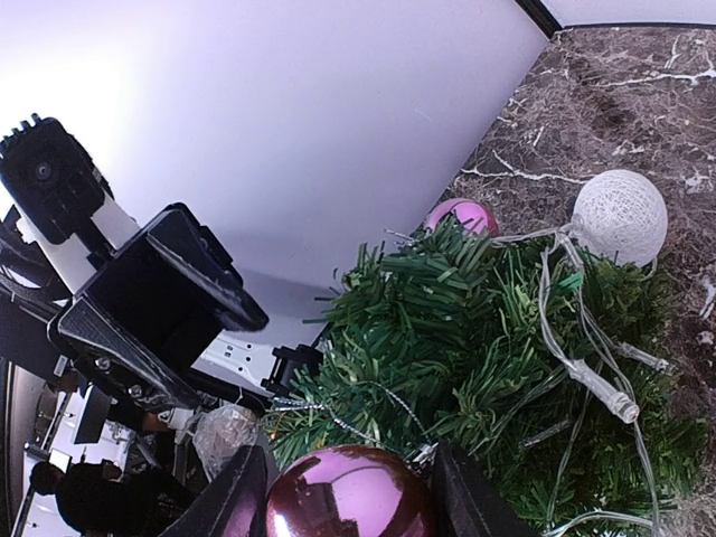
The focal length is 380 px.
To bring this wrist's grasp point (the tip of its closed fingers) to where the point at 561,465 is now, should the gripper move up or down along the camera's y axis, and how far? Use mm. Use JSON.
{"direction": "down", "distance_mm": 24}

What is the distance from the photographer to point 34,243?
0.603 ft

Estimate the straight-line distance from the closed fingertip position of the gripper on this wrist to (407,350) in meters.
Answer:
0.055

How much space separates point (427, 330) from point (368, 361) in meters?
0.039

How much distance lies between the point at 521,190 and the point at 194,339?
0.461 m

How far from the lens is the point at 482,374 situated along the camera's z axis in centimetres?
9.7

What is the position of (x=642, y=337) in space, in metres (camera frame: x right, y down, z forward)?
(0.125, 0.029, 0.128)

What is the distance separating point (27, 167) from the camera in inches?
4.67

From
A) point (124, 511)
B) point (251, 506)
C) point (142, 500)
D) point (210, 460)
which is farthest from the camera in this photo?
point (142, 500)

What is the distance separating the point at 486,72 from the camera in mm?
608

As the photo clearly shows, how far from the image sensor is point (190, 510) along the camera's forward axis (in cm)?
6.0

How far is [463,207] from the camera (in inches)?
8.79

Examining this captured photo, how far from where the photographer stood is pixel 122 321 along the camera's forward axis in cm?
16.3

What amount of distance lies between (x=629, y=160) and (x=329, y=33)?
0.471m

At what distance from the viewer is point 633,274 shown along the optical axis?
0.387 feet

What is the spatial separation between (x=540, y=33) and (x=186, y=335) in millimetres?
801

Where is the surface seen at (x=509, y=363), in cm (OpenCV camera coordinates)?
(4.3, 2.5, 9.4)

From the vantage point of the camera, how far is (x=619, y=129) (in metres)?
0.372

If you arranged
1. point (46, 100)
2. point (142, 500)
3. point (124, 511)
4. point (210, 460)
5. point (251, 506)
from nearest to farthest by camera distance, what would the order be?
point (251, 506)
point (46, 100)
point (210, 460)
point (124, 511)
point (142, 500)

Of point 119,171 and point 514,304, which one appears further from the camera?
point 119,171

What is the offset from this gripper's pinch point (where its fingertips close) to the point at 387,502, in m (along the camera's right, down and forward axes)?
(0.009, 0.000, -0.019)

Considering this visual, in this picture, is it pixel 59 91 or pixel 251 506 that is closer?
pixel 251 506

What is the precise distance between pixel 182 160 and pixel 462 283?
0.556 meters

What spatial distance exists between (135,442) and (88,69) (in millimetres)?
3604

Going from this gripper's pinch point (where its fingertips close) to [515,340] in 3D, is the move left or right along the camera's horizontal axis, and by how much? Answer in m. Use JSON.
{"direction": "right", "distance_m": 0.048}

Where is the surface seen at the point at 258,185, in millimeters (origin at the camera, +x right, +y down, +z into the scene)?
(-146, -139, 611)

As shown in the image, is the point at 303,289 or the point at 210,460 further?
the point at 210,460
